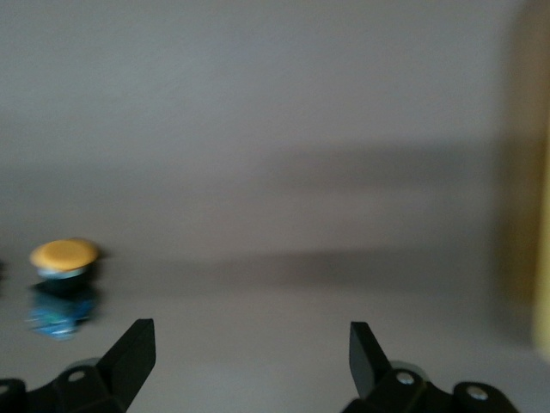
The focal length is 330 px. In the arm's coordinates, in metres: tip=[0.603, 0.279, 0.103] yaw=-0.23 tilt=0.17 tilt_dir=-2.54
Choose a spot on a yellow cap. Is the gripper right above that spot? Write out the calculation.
Yellow cap: at (62, 254)
Where the gripper would land: (276, 252)
Error right in the picture ≈ -0.171 m
Error up in the picture ≈ 0.000 m
Picture right, in the arm's axes = (cos(yaw), sin(yaw)) = (cos(-0.23), sin(-0.23)) = (0.974, -0.228)
Picture up, in the arm's axes = (-sin(yaw), cos(yaw)) = (0.228, 0.974)
Move = error right · picture right + error up · picture up = -0.171 · (0.974, -0.228) + 0.000 · (0.228, 0.974) = (-0.167, 0.039) m
Goal = tip + move = (0.603, 0.279) + (-0.167, 0.039) = (0.436, 0.318) m
Length of the move = √((-0.167)² + 0.039²) = 0.171 m
Lined up (within 0.02 m)? 0.171 ≥ 0.02, so no
